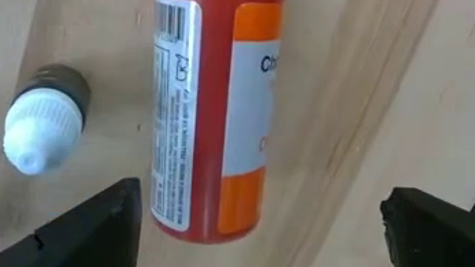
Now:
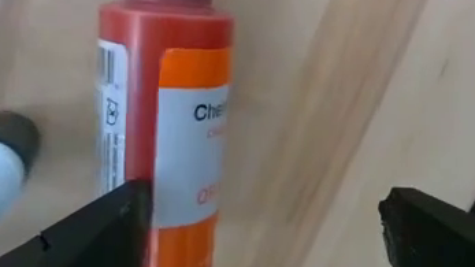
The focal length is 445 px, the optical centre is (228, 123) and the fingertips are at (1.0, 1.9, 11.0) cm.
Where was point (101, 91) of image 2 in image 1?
[166, 47]
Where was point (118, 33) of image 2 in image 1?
out of view
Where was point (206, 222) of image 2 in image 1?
[258, 171]
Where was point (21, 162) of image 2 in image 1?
[79, 111]
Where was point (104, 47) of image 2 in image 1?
[167, 3]
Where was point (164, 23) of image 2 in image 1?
out of view
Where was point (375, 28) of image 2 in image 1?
out of view
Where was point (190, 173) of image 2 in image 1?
[254, 121]
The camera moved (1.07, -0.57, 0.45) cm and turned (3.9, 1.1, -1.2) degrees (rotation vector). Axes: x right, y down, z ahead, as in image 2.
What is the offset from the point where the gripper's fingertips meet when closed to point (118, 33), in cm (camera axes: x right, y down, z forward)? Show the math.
Match in image 1: out of view, so can't triangulate
Depth ≈ 10.1 cm
Right of the camera = (x - centre x) · depth / focal length = (118 - 228) · 10.1 / 445 = -2.5 cm
Down from the camera = (y - centre y) · depth / focal length = (33 - 123) · 10.1 / 445 = -2.0 cm
Offset = (right, down, depth) - fingertips = (-2.5, -2.0, 10.1) - (1.0, 1.9, 11.0) = (-3.5, -3.9, -0.9) cm
Would closing now pinch that exact spot? no
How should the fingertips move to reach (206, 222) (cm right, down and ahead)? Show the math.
Match in image 1: (258, 171)
Lens distortion: small
Without the rotation = (258, 171) rotated by (-3.9, -1.1, 1.2) degrees = (248, 202)
Shift in x = 248 - 206 = 42 px
Pixels from centre = 248 - 228 = 20 px
Depth = (focal length · move right - pixels from centre · move ahead) / shift = (445 · 1.07 - 20 · 0.45) / 42 = (476.15 - 9) / 42 = 467.15 / 42 = 11.1 cm
Right of the camera = (x - centre x) · depth / focal length = (206 - 228) · 11.1 / 445 = -0.5 cm
Down from the camera = (y - centre y) · depth / focal length = (222 - 123) · 11.1 / 445 = 2.5 cm
Offset = (right, down, depth) - fingertips = (-0.5, 2.5, 11.1) - (1.0, 1.9, 11.0) = (-1.5, 0.6, 0.1) cm
Would closing now pinch that exact spot? yes
